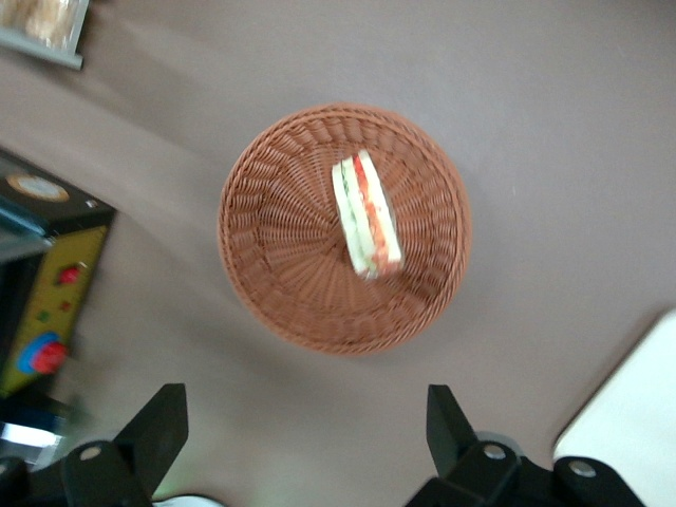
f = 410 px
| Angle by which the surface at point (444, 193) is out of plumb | 35° |
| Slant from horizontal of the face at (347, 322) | 40° |
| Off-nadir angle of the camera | 13° |
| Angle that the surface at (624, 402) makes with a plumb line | 90° |
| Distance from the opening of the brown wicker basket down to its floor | 1.6 inches |
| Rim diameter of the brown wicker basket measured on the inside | 10.8 inches |
